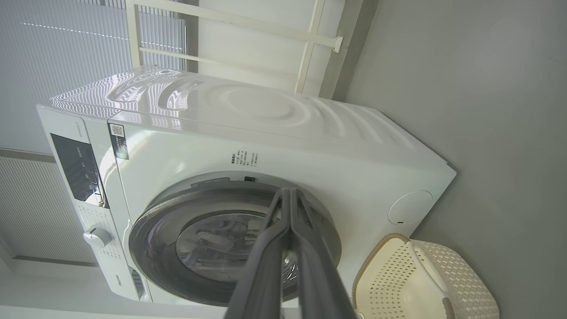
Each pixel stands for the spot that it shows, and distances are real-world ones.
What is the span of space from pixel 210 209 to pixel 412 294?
549 millimetres

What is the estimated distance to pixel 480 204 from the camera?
1.326 feet

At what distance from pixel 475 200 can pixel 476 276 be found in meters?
0.14

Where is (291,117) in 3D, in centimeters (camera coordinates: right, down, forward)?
(1.9, -9.5, 49.7)

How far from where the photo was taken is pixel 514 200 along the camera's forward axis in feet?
1.14

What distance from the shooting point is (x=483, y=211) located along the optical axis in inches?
15.62

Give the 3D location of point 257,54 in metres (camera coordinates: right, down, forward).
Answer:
(-0.124, -0.506, 1.047)

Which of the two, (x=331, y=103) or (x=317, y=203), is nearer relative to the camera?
(x=317, y=203)

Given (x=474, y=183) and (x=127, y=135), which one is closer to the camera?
(x=127, y=135)

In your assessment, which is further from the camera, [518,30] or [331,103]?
[331,103]

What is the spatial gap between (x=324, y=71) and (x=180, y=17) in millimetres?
721

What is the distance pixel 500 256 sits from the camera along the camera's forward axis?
1.168ft

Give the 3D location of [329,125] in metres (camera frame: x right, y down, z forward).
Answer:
(0.108, -0.077, 0.503)

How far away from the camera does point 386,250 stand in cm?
48.6

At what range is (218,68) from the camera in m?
1.06

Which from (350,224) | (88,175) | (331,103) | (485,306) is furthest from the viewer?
(331,103)

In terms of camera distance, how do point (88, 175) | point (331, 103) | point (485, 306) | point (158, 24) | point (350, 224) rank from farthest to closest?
point (158, 24) > point (331, 103) > point (350, 224) > point (88, 175) > point (485, 306)

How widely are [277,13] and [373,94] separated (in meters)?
0.57

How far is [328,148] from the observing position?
1.332 feet

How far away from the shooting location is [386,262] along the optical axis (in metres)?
0.51

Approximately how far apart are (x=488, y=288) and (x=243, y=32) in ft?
3.84

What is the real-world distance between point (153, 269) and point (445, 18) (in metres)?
0.93

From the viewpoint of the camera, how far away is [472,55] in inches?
17.89
